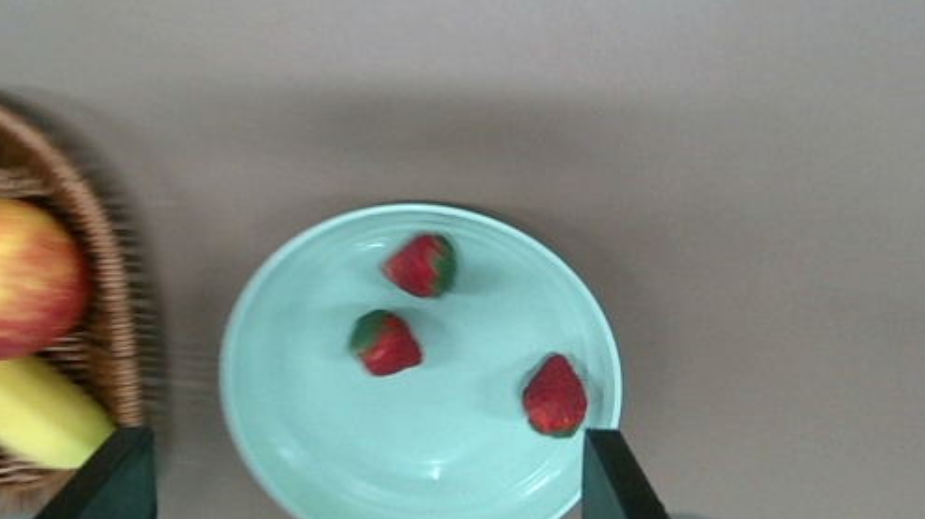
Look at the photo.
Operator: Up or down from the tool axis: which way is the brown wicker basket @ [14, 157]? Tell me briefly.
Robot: Shift up.
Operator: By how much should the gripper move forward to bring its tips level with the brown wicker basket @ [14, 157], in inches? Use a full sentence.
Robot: Along the tool axis, the brown wicker basket @ [14, 157] sits beyond the tool tip by 7.7 inches.
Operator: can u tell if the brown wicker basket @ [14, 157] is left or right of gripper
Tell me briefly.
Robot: The brown wicker basket @ [14, 157] lies to the gripper's left.
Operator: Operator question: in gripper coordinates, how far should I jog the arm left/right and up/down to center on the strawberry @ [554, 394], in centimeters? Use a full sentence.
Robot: It's 7.7 centimeters to the right and 6.3 centimeters down in the gripper's frame.
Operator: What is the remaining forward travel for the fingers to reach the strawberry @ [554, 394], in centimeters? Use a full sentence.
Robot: The along-axis distance from the fingertips to the strawberry @ [554, 394] works out to 18.3 centimeters.
